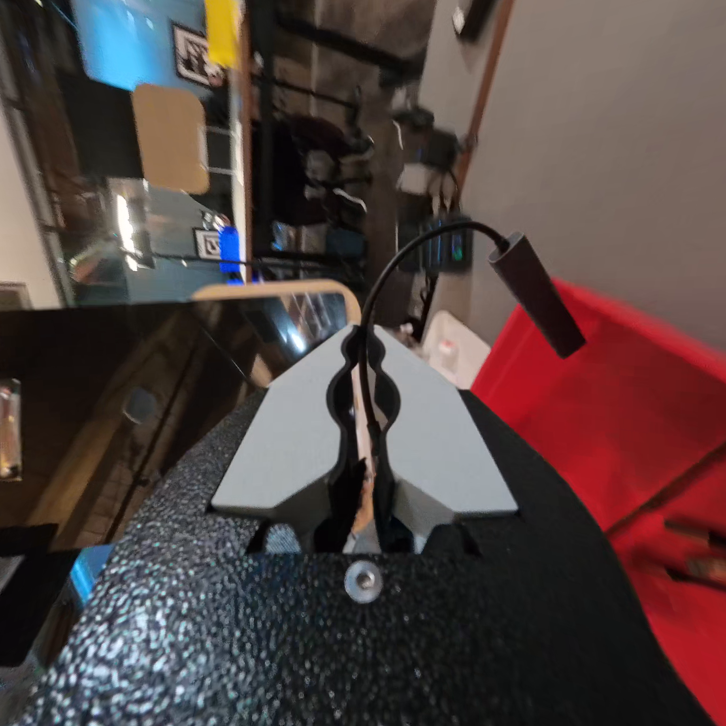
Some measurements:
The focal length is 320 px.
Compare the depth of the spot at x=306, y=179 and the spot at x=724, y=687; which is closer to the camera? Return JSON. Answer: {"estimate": "spot at x=724, y=687"}
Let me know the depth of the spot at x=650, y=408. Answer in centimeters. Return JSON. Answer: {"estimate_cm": 27.2}
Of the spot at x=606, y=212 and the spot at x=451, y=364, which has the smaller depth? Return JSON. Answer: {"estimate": "spot at x=606, y=212"}
